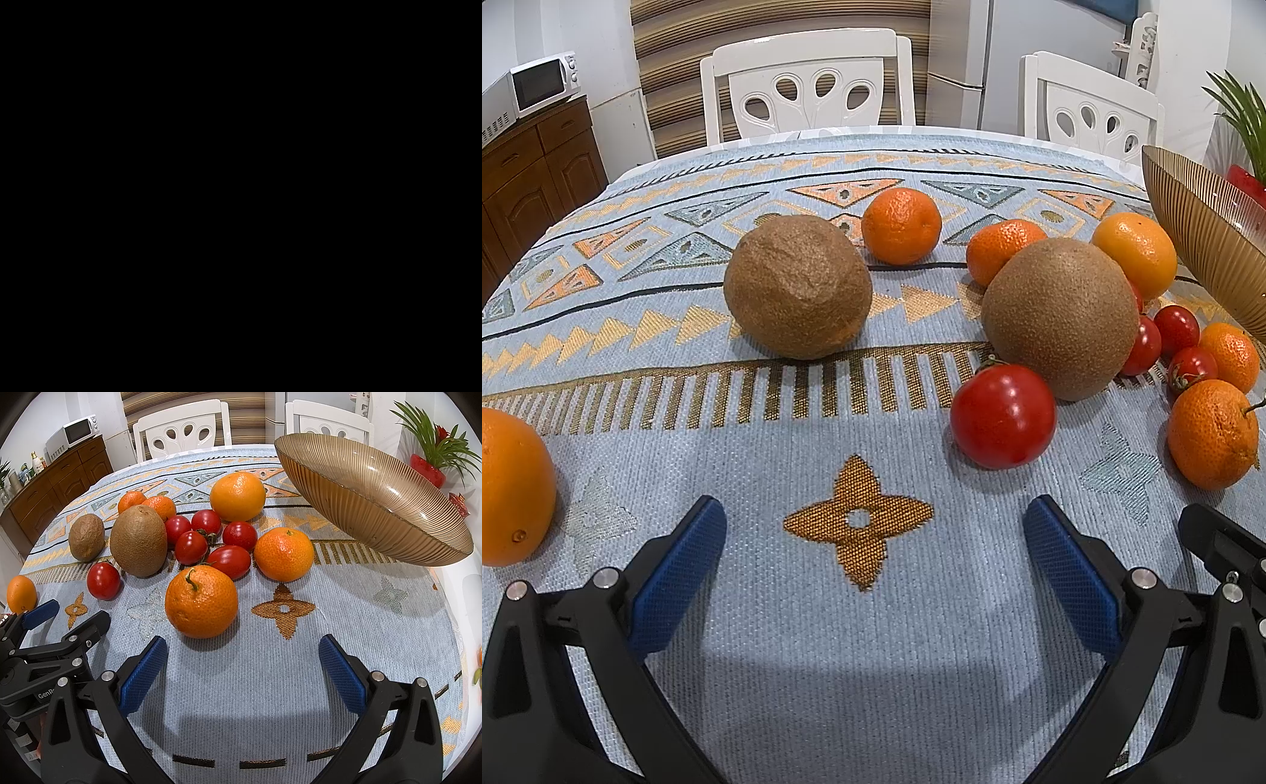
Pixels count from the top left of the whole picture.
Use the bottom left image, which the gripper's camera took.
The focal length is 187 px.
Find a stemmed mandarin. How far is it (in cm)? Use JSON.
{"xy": [201, 601], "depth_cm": 9.6}
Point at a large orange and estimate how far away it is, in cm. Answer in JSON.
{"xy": [237, 496], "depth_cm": 15.4}
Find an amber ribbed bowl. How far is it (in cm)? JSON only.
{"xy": [376, 512], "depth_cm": 8.4}
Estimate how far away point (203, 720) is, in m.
0.09
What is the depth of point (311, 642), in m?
0.11
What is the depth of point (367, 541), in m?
0.12
